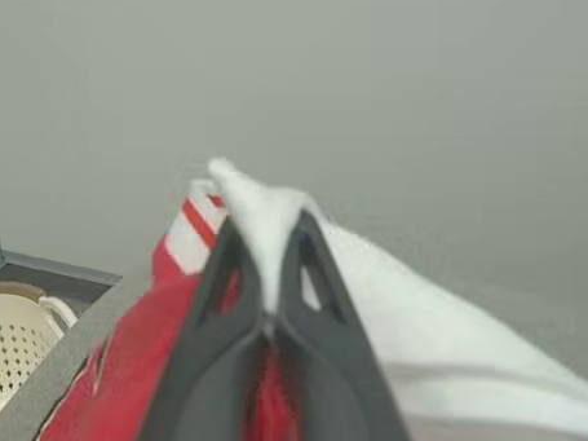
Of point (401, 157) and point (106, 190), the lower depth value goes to point (401, 157).
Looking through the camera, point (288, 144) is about 0.680 meters away.
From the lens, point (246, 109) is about 0.671 meters away.
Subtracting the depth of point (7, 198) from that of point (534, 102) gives -0.248 meters.
